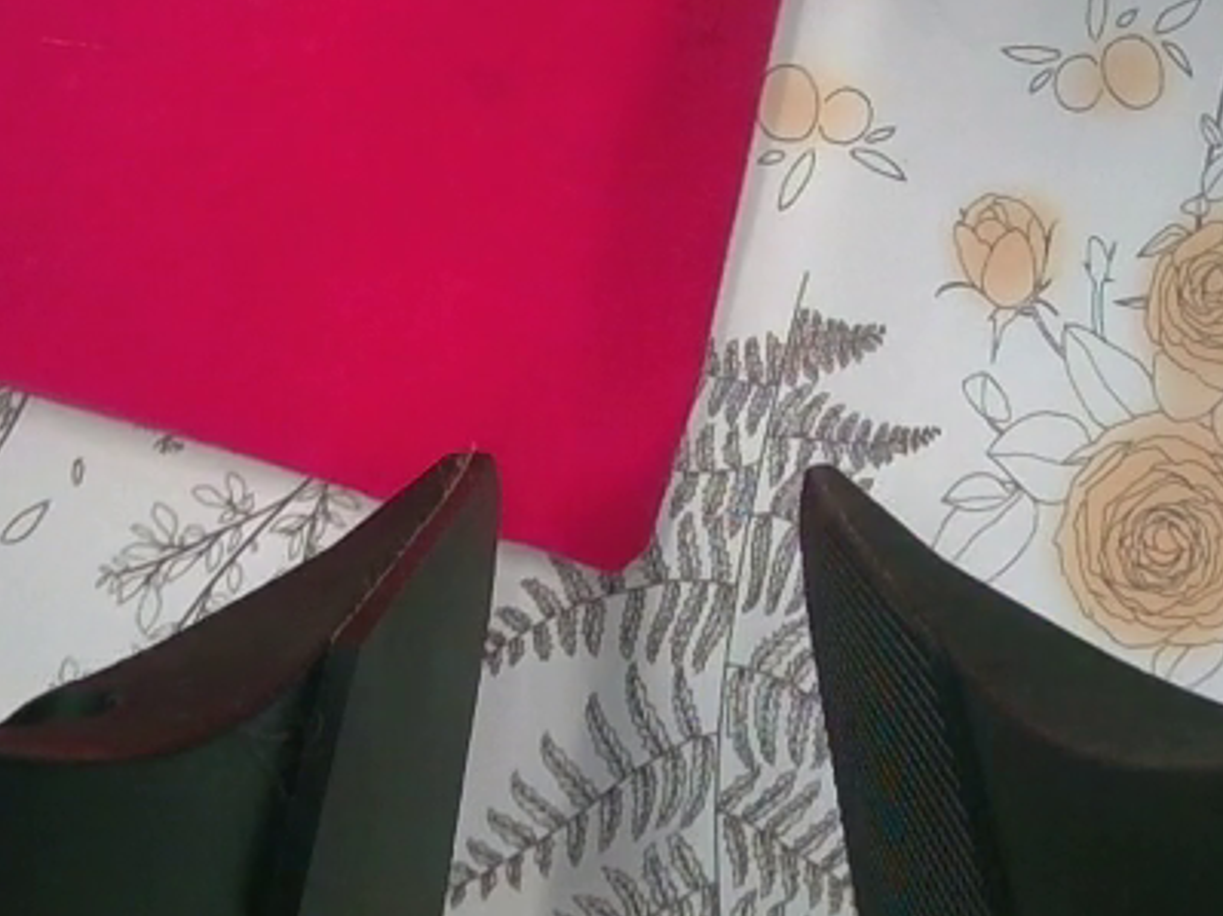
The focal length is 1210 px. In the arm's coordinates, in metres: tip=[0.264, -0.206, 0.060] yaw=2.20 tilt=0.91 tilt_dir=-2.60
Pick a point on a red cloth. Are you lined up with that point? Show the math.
Red cloth: pixel (234, 1)
Where the gripper would land if lowered straight down: (613, 463)
Gap right in the image ~ -0.058 m
Gap up in the image ~ 0.071 m
Image right, in the arm's axes = (cos(yaw), sin(yaw)) = (cos(2.20), sin(2.20)) = (-0.589, 0.808)
Image up, in the arm's axes = (-sin(yaw), cos(yaw)) = (-0.808, -0.589)
Move = gap right * image right + gap up * image up = -0.058 * (-0.589, 0.808) + 0.071 * (-0.808, -0.589) = (-0.023, -0.089) m
Target = tip + move = (0.264, -0.206) + (-0.023, -0.089) = (0.241, -0.295) m
Length of the move = sqrt((-0.023)**2 + (-0.089)**2) = 0.092 m
Lined up (within 0.02 m)? 0.092 >= 0.02, so no
